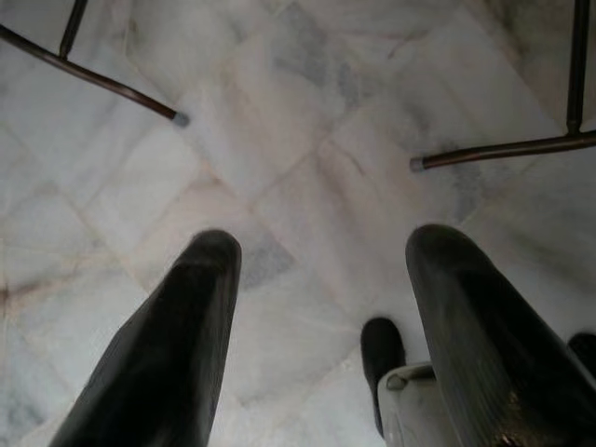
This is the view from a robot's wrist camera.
| depth of the spot at pixel (47, 328) | 719 mm |
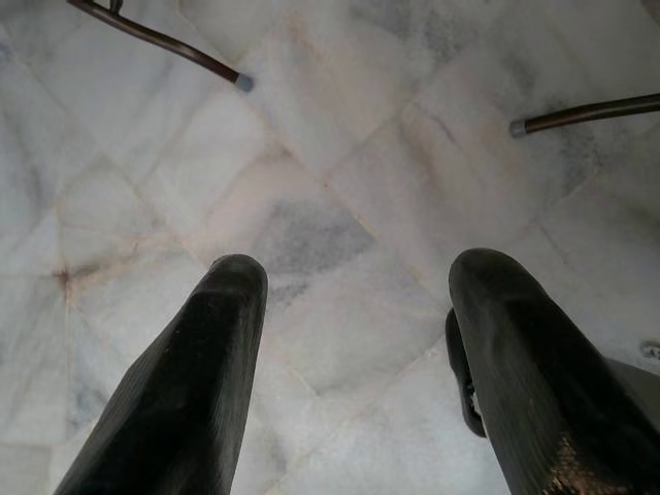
| depth of the spot at pixel (328, 163) | 694 mm |
